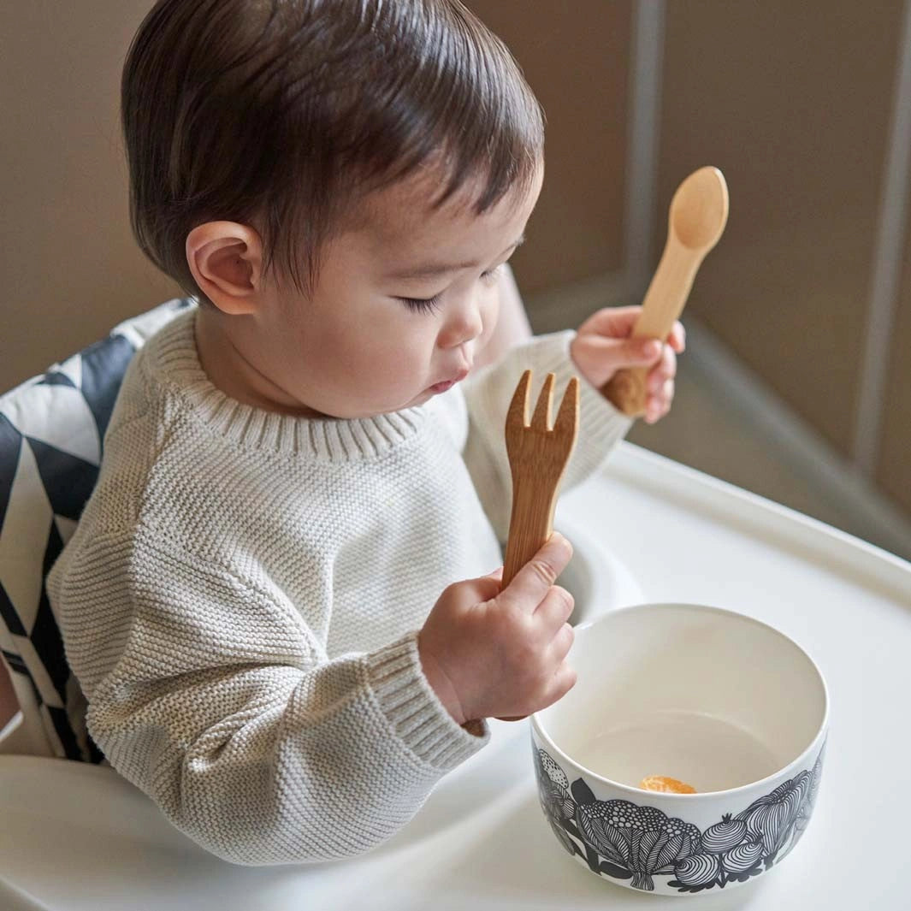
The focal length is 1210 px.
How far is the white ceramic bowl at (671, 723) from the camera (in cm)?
63.3
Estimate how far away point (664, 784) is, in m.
0.62
